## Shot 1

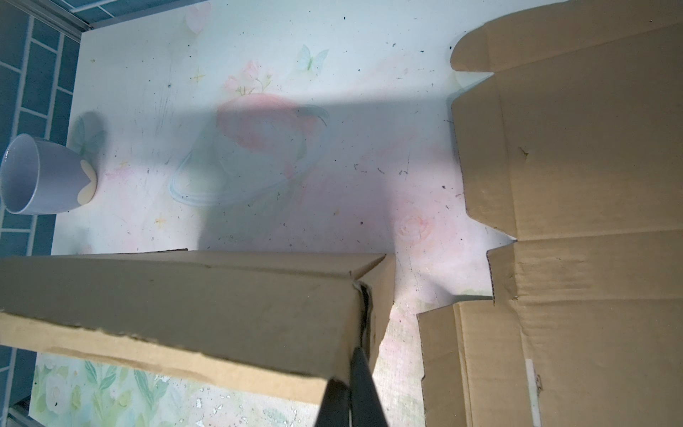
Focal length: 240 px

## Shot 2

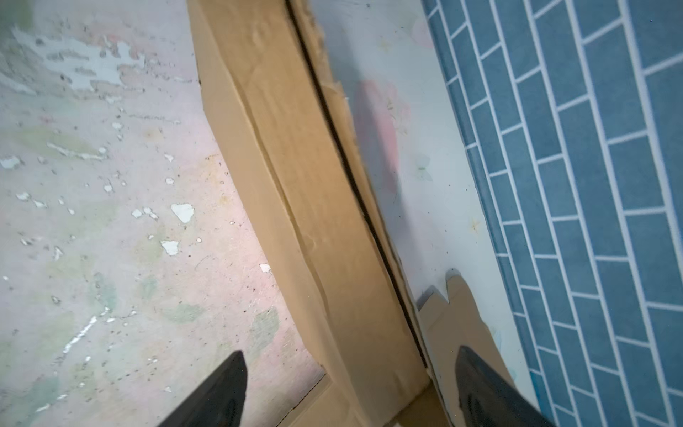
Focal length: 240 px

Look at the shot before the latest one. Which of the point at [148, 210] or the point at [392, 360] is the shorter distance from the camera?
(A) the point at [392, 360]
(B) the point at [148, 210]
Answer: (A)
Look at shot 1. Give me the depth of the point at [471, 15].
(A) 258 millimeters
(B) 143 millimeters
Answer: (A)
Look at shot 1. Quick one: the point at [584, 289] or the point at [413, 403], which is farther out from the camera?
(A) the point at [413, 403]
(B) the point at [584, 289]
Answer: (A)
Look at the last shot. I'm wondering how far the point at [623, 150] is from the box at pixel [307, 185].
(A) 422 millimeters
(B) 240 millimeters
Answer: (A)
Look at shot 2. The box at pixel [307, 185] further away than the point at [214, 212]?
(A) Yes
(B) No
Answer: (B)
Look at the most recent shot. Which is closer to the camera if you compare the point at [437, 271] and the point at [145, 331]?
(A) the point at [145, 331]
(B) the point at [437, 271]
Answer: (A)
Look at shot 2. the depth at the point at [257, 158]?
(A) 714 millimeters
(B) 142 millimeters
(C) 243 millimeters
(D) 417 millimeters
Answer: (B)
